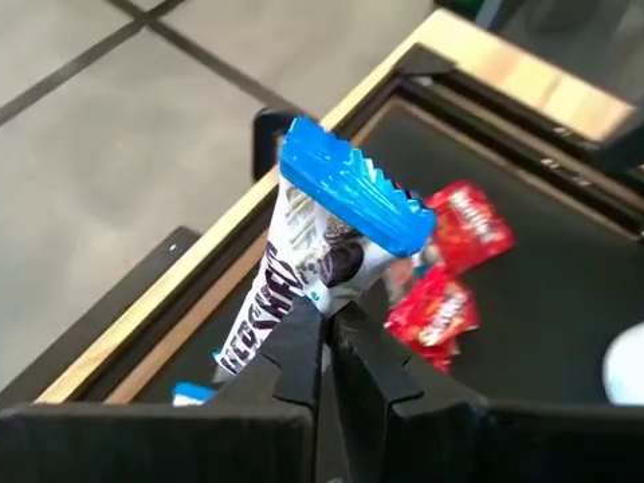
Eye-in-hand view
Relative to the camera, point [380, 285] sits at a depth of 428 millimetres.
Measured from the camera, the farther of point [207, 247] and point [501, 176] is point [501, 176].
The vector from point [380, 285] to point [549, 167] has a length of 246 millimetres.
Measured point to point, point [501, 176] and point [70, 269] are 1264 millimetres apart.
